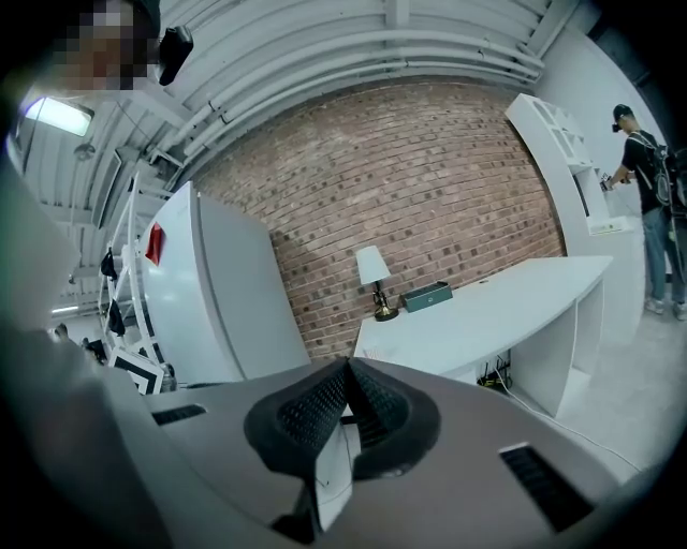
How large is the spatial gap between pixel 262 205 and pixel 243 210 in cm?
19.2

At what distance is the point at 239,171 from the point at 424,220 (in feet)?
5.100

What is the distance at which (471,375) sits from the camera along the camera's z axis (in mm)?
388

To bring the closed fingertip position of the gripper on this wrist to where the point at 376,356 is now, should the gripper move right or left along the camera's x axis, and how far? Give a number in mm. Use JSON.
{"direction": "right", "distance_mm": 88}

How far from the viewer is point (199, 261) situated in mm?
436

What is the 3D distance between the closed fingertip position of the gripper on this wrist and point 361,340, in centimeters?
64.8

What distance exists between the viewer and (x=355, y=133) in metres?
0.991

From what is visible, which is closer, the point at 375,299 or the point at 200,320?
the point at 200,320

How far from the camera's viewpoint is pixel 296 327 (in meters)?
0.985

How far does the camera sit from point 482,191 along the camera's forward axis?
900 millimetres

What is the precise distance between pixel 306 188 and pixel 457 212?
105.8 centimetres

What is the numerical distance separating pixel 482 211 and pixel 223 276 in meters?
1.543

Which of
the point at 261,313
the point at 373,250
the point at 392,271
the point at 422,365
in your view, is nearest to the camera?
the point at 422,365

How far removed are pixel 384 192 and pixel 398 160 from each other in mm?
283

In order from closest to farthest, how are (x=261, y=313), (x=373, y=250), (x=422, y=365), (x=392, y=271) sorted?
1. (x=422, y=365)
2. (x=261, y=313)
3. (x=373, y=250)
4. (x=392, y=271)

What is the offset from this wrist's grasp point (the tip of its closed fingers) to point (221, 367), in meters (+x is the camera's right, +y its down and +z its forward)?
(-0.417, 0.251, 0.308)

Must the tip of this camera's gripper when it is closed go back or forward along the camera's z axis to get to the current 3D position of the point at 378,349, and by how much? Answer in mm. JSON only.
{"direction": "forward", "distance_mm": 347}

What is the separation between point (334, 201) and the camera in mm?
1024

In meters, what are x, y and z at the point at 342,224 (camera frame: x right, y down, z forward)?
(-0.039, -0.335, 1.021)

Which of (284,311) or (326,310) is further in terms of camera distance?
(326,310)

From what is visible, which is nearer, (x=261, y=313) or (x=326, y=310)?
(x=261, y=313)

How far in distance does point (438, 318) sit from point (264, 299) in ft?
2.704

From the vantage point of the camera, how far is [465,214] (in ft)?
3.034

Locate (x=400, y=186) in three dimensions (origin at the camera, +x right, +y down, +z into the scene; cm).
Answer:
(34.6, -60.2, 97.1)

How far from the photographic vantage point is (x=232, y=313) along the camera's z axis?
526 millimetres

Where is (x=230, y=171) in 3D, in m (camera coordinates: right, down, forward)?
(-1.082, -0.959, 1.125)

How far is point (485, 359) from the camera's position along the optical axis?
12.34 inches
